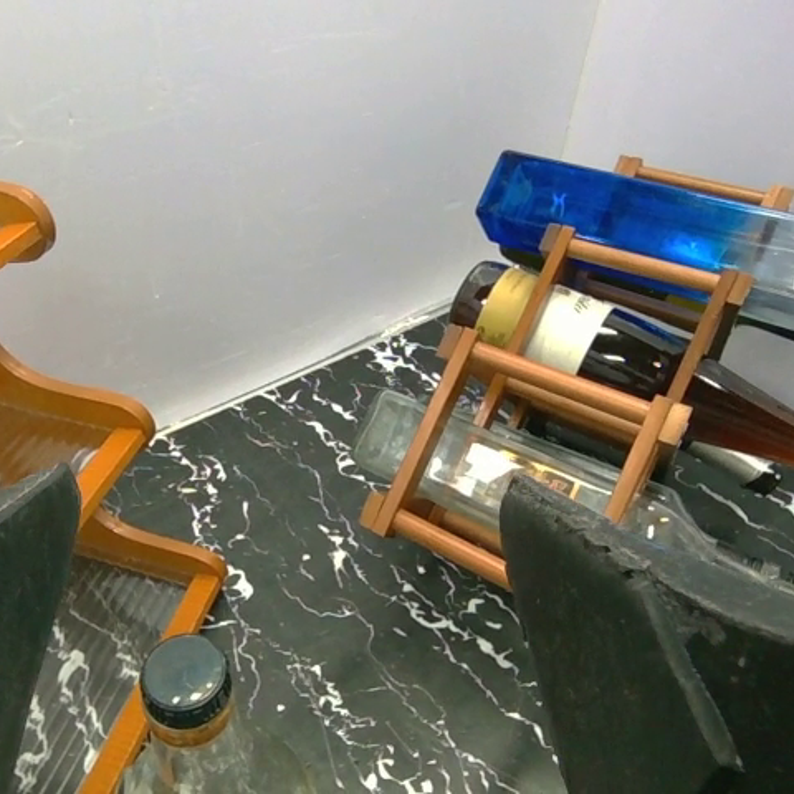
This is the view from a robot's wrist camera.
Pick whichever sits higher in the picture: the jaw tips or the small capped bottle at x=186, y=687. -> The jaw tips are higher in the picture.
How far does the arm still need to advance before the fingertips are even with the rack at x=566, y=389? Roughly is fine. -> Still 16 cm.
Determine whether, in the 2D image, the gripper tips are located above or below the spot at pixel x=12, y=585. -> The gripper tips appear above the spot at pixel x=12, y=585 in the 2D image.
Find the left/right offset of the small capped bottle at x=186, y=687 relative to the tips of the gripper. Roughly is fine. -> It comes to 3 cm left.
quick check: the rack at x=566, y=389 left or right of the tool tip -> Confirmed: right.
